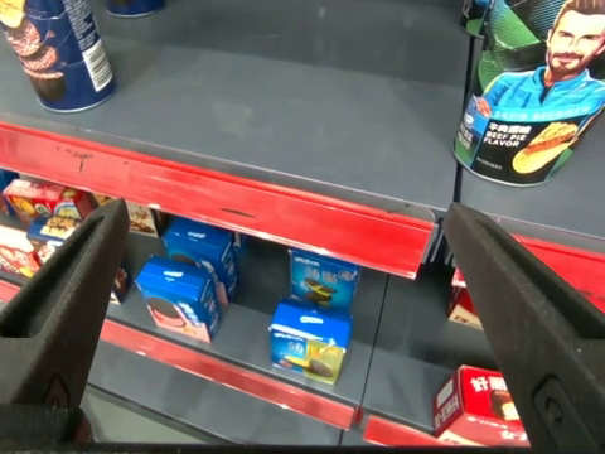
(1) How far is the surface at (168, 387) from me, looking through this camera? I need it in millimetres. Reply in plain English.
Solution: The z-distance from the camera to the surface at (168, 387) is 793 mm.
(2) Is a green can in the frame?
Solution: Yes
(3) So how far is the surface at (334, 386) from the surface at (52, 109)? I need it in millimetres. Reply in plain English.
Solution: A straight line from the surface at (334, 386) to the surface at (52, 109) would be 476 mm long.
